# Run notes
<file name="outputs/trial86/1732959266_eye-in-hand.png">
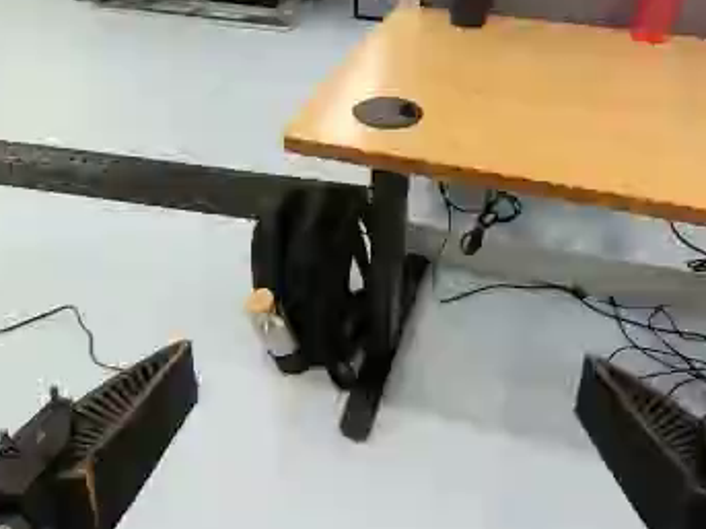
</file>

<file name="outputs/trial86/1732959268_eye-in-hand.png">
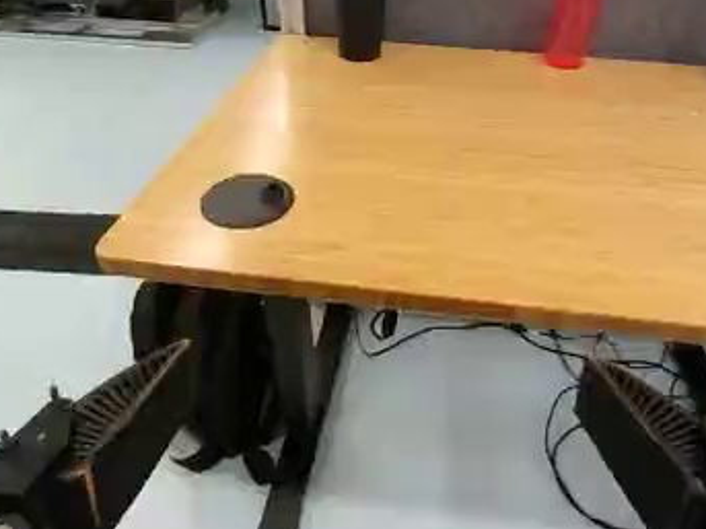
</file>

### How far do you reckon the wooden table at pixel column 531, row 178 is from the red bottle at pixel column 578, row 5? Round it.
35 cm

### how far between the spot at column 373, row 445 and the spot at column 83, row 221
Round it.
116 cm

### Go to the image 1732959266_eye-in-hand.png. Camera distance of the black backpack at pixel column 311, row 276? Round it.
97 cm

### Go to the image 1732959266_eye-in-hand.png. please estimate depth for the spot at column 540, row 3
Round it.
94 cm

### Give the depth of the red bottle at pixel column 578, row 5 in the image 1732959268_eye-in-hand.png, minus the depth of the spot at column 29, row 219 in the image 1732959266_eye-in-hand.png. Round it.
-92 cm

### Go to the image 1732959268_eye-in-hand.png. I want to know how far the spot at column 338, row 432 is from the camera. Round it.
103 cm

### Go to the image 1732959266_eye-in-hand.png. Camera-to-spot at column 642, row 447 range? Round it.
13 cm

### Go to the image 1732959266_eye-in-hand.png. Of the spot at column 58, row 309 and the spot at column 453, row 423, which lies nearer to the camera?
The spot at column 453, row 423

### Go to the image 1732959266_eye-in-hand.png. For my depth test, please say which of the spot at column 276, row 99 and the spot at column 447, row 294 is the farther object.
The spot at column 276, row 99

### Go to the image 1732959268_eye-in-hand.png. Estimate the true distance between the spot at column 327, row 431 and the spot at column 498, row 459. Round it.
35 cm

